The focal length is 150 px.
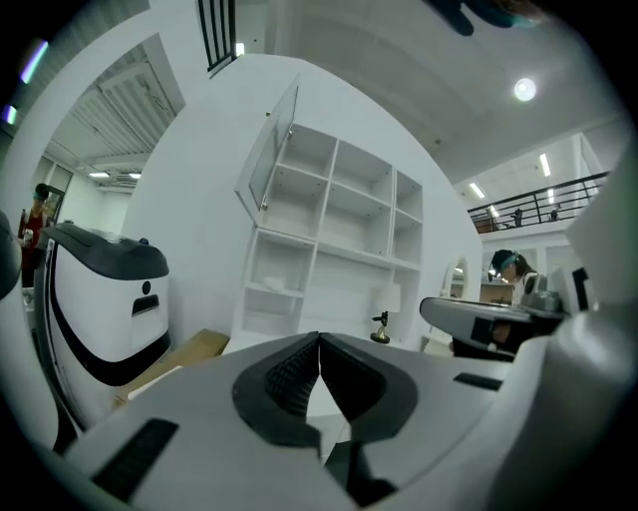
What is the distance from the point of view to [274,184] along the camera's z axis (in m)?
0.812

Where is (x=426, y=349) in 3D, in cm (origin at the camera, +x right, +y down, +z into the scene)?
(100.6, 87.5, 109.7)

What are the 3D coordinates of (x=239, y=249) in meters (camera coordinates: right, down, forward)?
(-0.472, -0.044, 0.842)

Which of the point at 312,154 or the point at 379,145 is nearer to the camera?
the point at 312,154

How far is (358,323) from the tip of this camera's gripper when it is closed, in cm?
102.7

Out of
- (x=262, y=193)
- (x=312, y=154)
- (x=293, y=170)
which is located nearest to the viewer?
(x=262, y=193)

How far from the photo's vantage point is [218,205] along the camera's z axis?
0.823m

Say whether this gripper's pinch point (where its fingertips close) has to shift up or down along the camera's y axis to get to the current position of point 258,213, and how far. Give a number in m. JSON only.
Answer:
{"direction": "up", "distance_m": 0.229}

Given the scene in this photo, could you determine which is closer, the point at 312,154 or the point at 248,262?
the point at 248,262

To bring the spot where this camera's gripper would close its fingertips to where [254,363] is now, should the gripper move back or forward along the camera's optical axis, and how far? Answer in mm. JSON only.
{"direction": "back", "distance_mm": 44}

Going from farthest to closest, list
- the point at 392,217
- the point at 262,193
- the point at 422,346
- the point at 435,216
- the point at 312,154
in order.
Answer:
1. the point at 435,216
2. the point at 422,346
3. the point at 312,154
4. the point at 392,217
5. the point at 262,193

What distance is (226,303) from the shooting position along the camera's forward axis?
2.612 ft

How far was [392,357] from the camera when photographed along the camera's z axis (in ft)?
0.223

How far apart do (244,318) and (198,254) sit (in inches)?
18.98

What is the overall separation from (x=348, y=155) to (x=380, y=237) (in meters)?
0.584

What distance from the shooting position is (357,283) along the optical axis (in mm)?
1017

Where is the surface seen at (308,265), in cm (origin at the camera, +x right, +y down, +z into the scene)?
(-4.8, 4.6, 71.6)

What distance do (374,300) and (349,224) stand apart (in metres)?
0.589

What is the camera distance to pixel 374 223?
968 mm

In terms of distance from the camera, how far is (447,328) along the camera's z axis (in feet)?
0.349

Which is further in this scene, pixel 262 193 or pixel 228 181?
pixel 228 181

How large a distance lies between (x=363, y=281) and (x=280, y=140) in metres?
0.973

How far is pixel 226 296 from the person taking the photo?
31.50 inches

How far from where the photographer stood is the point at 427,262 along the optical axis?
1.221 metres

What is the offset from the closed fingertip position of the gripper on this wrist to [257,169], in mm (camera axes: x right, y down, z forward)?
(-198, -326, 303)

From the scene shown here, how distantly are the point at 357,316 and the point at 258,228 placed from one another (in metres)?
0.857

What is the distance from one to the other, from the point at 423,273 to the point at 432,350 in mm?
721
